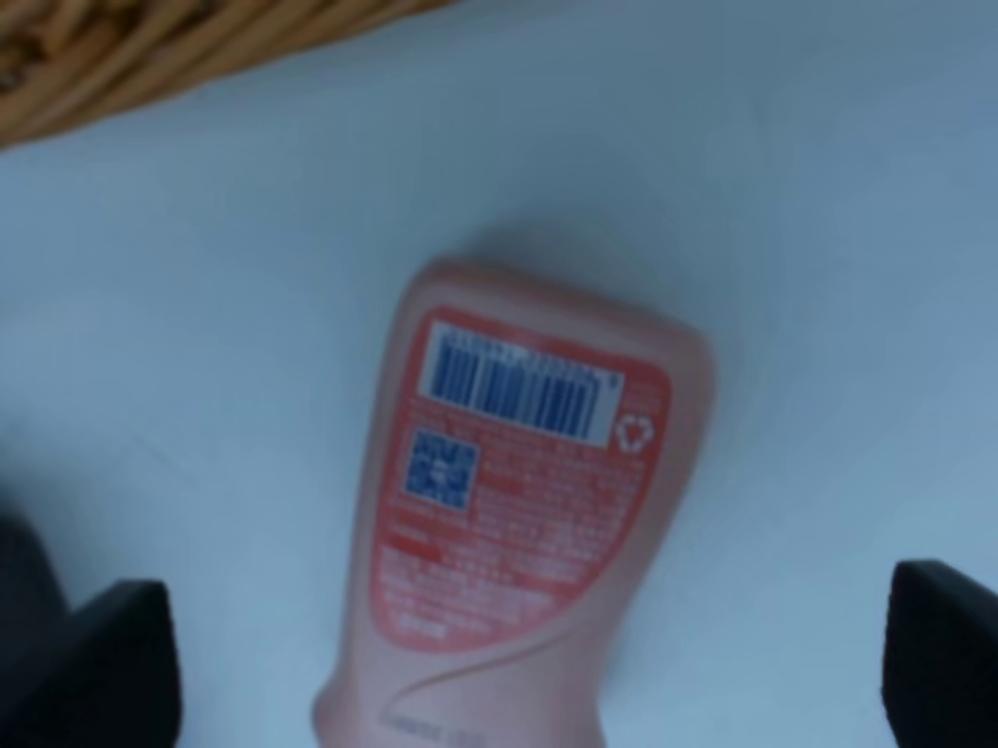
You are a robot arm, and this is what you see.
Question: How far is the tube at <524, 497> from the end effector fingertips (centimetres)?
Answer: 3.8

